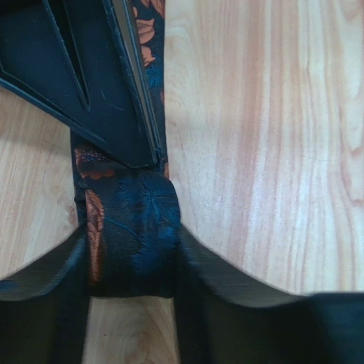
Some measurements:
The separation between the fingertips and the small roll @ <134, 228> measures 0.032 meters.
